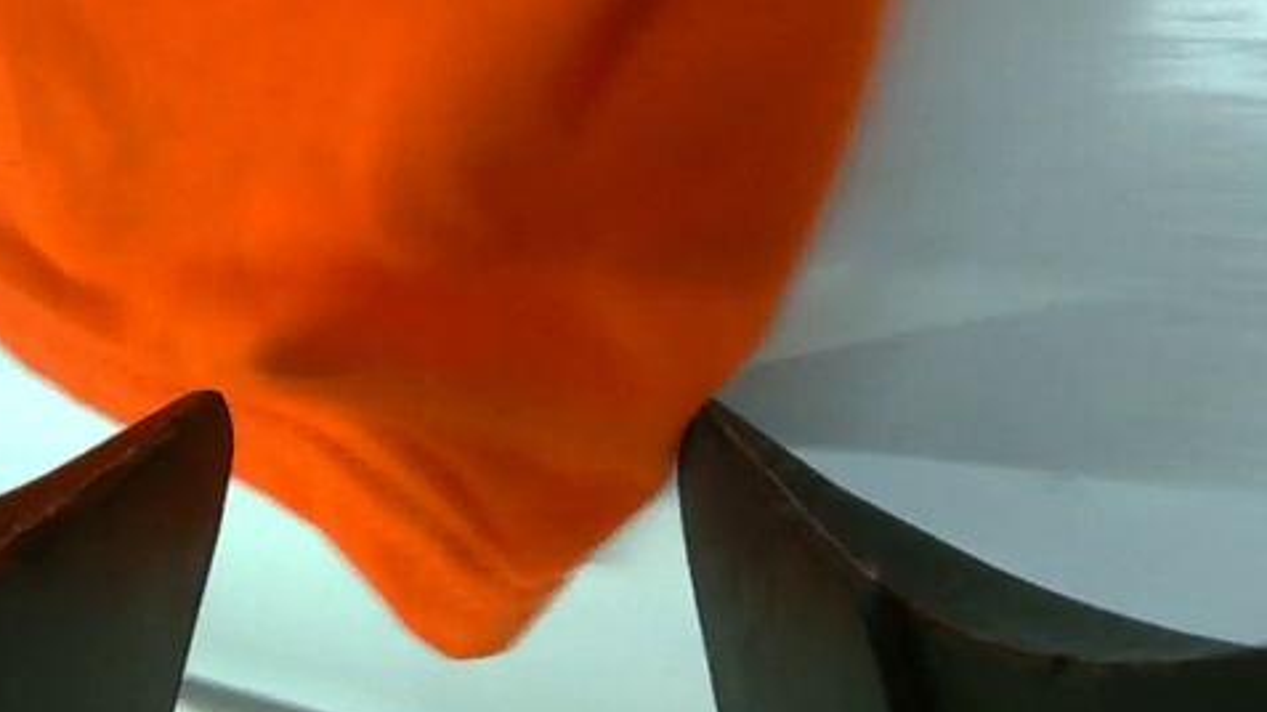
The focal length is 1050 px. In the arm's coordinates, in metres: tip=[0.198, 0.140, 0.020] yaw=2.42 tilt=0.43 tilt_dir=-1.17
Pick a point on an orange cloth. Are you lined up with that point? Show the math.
Orange cloth: at (357, 43)
Where the gripper would land: (450, 421)
Error right in the picture ~ -0.012 m
Error up in the picture ~ 0.055 m
Picture right, in the arm's axes = (cos(yaw), sin(yaw)) = (cos(2.42), sin(2.42)) = (-0.751, 0.661)
Picture up, in the arm's axes = (-sin(yaw), cos(yaw)) = (-0.661, -0.751)
Move = error right * picture right + error up * picture up = -0.012 * (-0.751, 0.661) + 0.055 * (-0.661, -0.751) = (-0.027, -0.049) m
Goal = tip + move = (0.198, 0.140) + (-0.027, -0.049) = (0.171, 0.091) m
Length of the move = sqrt((-0.027)**2 + (-0.049)**2) = 0.056 m
Lined up (within 0.02 m)? 0.056 >= 0.02, so no
